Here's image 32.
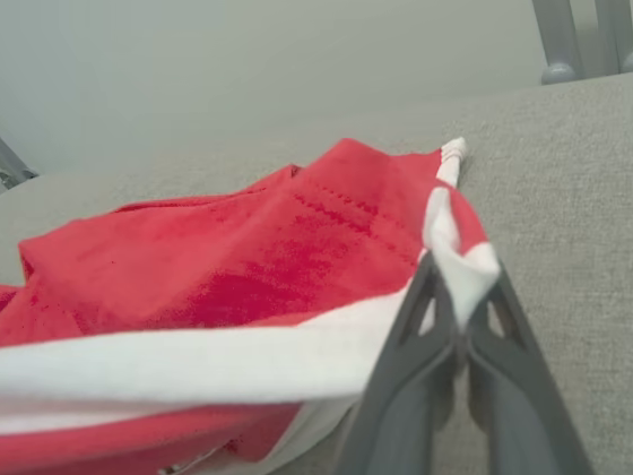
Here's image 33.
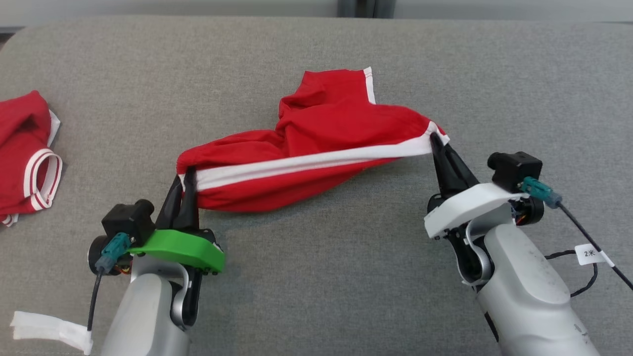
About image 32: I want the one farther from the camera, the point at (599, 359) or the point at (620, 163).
The point at (620, 163)
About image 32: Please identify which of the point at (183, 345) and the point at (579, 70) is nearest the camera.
The point at (183, 345)
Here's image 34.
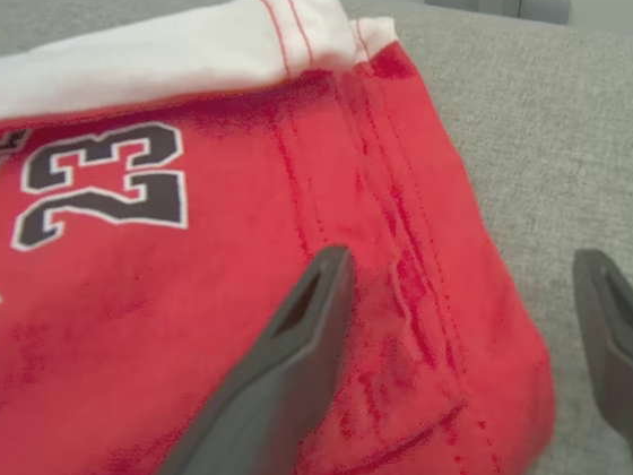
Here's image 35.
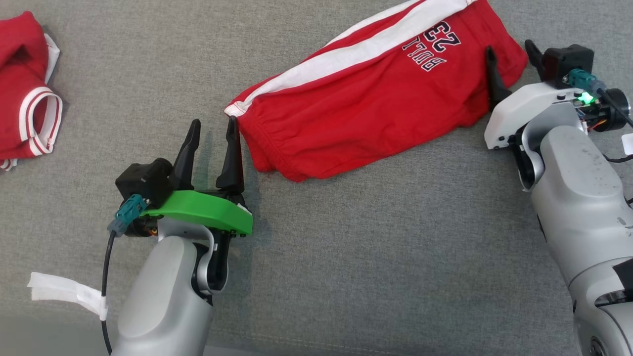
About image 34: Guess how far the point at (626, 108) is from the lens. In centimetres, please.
15.3 centimetres
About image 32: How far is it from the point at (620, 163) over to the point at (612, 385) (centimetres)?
11.1 centimetres
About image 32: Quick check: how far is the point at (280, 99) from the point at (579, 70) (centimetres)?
39.7 centimetres
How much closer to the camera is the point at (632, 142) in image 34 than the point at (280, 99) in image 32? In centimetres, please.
63.7 centimetres
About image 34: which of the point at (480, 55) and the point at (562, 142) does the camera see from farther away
The point at (480, 55)
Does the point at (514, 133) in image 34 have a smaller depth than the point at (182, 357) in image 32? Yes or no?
No
